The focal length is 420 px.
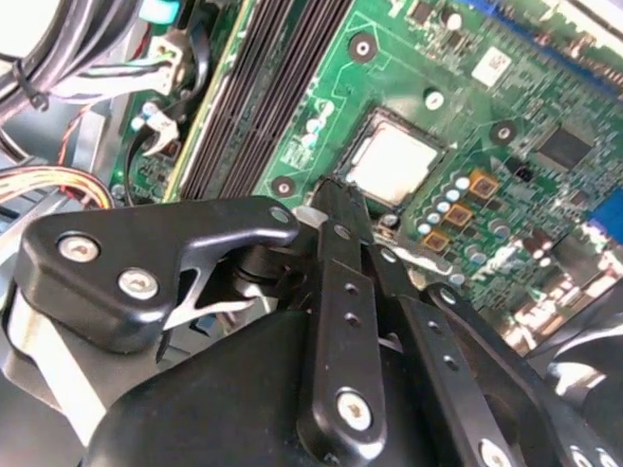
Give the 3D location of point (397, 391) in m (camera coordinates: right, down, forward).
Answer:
(0.016, 0.030, 0.080)

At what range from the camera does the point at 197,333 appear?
0.940 feet

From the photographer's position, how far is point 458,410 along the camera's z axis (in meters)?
0.072

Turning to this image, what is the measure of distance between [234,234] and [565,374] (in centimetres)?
17.3

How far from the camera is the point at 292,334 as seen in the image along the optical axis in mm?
82

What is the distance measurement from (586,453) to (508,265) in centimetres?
16.0

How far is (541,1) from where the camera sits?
103 millimetres

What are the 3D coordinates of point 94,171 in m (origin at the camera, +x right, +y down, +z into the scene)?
(-0.115, -0.033, 0.219)

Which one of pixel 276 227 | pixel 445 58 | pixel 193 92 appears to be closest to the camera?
pixel 276 227

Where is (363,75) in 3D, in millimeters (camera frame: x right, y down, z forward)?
(22, -68, 179)

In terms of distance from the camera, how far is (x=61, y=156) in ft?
0.564

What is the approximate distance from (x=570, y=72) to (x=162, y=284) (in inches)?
7.29

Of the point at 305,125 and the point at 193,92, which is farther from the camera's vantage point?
the point at 305,125

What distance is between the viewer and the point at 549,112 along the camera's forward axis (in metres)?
0.184

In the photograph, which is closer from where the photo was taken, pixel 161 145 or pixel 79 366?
pixel 79 366

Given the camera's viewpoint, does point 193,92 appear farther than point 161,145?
No

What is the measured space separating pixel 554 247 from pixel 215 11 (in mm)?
200

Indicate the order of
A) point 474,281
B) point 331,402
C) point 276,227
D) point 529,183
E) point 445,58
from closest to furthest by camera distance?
point 331,402 < point 276,227 < point 445,58 < point 529,183 < point 474,281

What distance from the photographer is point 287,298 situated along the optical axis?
0.113 metres

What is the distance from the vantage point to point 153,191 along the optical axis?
21.6 centimetres

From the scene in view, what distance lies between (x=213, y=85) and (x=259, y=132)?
4.4 cm

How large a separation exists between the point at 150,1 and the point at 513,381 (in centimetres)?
14.9

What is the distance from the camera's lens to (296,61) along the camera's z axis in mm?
172
